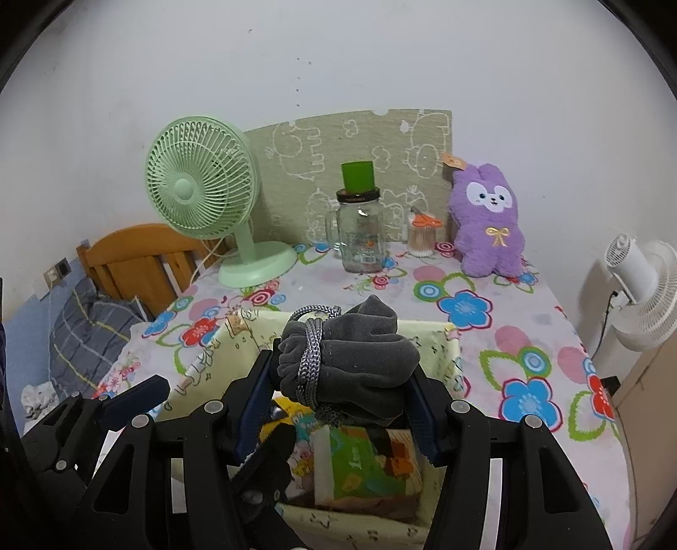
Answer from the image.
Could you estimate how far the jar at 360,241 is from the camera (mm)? Looks like 416 mm.
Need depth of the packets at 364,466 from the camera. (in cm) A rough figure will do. Close to 13 cm.
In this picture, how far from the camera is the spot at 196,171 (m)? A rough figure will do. It's about 0.31 m away.
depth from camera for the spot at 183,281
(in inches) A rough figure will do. About 28 in from the camera.
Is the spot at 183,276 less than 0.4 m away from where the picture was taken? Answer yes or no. no
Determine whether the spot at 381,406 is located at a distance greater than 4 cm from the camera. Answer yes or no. yes
